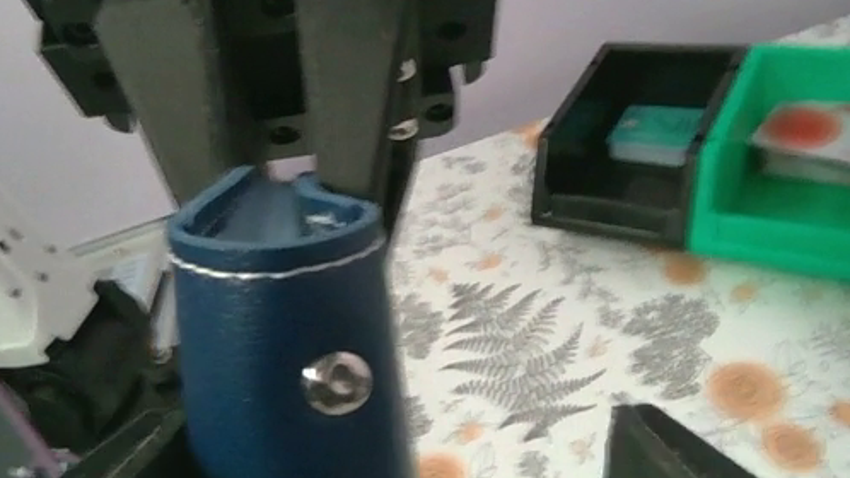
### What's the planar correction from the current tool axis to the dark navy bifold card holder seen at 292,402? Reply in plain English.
1.2cm to the left and 1.8cm up in the end effector's frame.

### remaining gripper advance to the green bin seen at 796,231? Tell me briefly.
Approx. 33.6cm.

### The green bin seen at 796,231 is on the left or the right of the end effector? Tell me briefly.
Right, that's it.

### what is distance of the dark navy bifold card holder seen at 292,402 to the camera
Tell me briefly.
Approximately 7.7cm.

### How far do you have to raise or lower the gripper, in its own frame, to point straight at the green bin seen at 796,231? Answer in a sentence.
In the gripper's frame, the vertical correction needed to align with the green bin seen at 796,231 is 15.0cm down.

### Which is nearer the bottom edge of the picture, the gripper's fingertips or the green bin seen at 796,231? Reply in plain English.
The gripper's fingertips are nearer the bottom of the picture than the green bin seen at 796,231.

